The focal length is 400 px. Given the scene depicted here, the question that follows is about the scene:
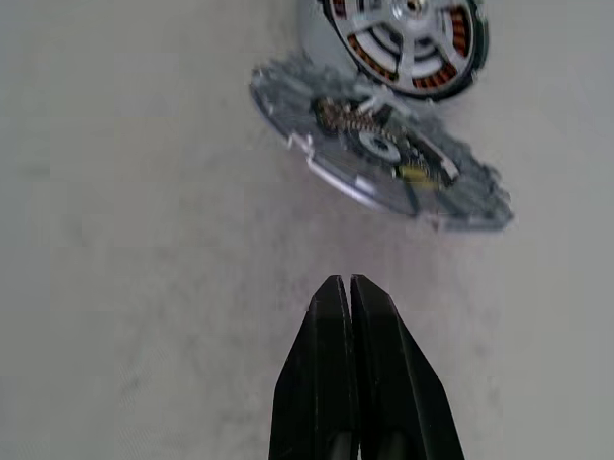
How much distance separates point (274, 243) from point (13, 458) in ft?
0.363

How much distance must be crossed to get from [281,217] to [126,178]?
6.2 centimetres

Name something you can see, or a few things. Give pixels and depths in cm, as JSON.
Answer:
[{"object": "lid", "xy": [384, 155], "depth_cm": 14.4}]

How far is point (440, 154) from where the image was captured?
0.535 feet

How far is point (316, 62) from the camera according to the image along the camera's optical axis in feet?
0.608

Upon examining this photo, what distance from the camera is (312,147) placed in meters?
0.120

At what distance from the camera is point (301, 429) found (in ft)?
0.198

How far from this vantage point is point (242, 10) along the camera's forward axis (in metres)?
0.180

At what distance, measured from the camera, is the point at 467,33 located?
198 millimetres

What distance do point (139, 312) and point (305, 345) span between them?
91mm

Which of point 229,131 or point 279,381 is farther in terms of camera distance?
point 229,131

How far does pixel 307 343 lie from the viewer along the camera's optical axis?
75 mm

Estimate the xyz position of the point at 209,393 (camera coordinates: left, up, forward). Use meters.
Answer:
(0.036, -0.060, 0.145)

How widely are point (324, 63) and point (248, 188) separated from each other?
0.071 meters

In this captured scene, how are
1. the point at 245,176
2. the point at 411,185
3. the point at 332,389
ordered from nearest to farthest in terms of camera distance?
the point at 332,389 → the point at 411,185 → the point at 245,176

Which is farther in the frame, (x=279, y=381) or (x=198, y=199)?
(x=198, y=199)

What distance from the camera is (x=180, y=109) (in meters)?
0.161

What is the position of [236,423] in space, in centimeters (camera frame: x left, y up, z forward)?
(2.6, -7.2, 14.7)
